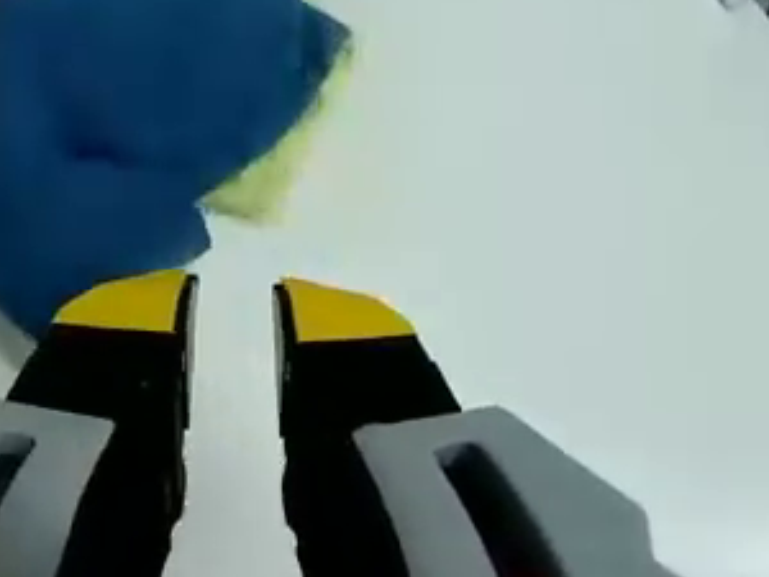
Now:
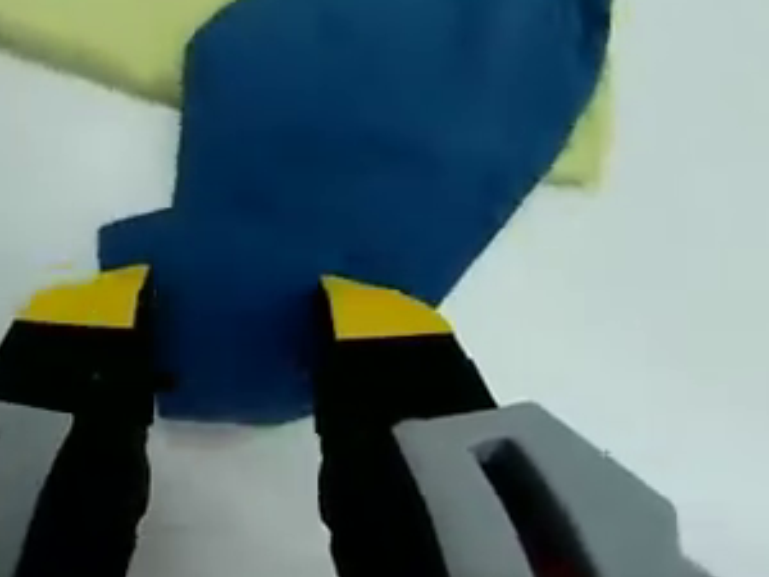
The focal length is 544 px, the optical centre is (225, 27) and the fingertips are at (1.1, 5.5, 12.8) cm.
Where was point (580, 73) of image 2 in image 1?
[283, 106]
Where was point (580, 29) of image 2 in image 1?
[296, 67]
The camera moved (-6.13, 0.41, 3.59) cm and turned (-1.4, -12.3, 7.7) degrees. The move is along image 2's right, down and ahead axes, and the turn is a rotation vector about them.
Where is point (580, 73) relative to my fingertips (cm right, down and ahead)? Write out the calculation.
Same point in image 1: (283, 106)
Lens distortion: too large to triangulate
Depth ≈ 17.4 cm
Right of the camera ≈ 13.5 cm
Down from the camera ≈ 1.7 cm
From the fingertips = (right, down, depth) − fingertips = (13.5, 1.7, 17.4) − (1.1, 5.5, 12.8) = (12.4, -3.8, 4.6) cm
Between the fingers? no
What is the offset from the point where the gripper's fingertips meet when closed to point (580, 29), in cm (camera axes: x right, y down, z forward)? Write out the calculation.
Same point in image 1: (296, 67)
Lens distortion: too large to triangulate
Depth ≈ 18.5 cm
Right of the camera ≈ 14.3 cm
Down from the camera ≈ 0.1 cm
From the fingertips = (right, down, depth) − fingertips = (14.3, 0.1, 18.5) − (1.1, 5.5, 12.8) = (13.2, -5.4, 5.7) cm
Between the fingers? no
